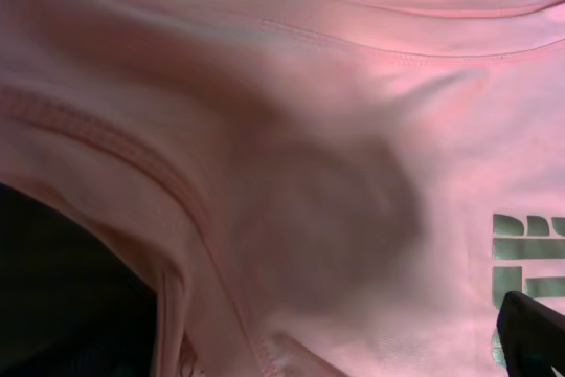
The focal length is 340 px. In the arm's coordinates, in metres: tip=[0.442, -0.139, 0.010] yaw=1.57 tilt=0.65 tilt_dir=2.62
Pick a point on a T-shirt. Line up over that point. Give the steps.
T-shirt: pixel (349, 165)
Spot straight below the gripper: (307, 296)
Gap right in the image ≈ 0.015 m
Gap up in the image ≈ 0.044 m
Image right, in the arm's axes = (cos(yaw), sin(yaw)) = (cos(1.57), sin(1.57)) = (0.001, 1.000)
Image up, in the arm's axes = (-sin(yaw), cos(yaw)) = (-1.000, 0.001)
Move = gap right · image right + gap up · image up = 0.015 · (0.001, 1.000) + 0.044 · (-1.000, 0.001) = (-0.044, 0.015) m
Goal = tip + move = (0.442, -0.139) + (-0.044, 0.015) = (0.398, -0.124) m
Length of the move = √((-0.044)² + 0.015²) = 0.046 m
Already lined up (within 0.02 m)? 0.046 ≥ 0.02, so no
